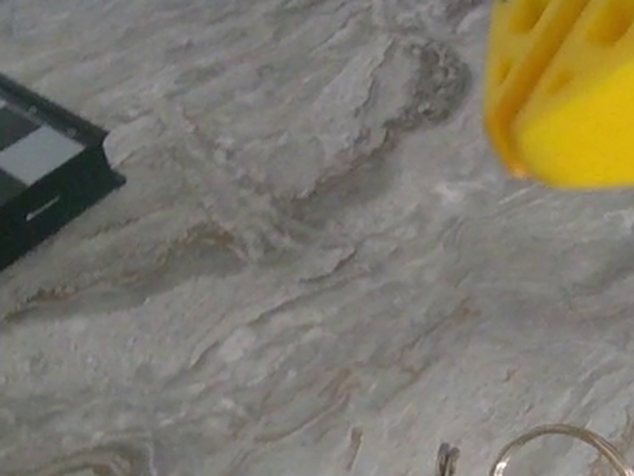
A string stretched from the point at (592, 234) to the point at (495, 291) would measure 79 mm.
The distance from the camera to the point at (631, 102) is 121 mm.
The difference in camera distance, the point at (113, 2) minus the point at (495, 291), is 267 mm.
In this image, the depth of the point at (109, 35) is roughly 655 mm.
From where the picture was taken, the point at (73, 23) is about 672 mm away.
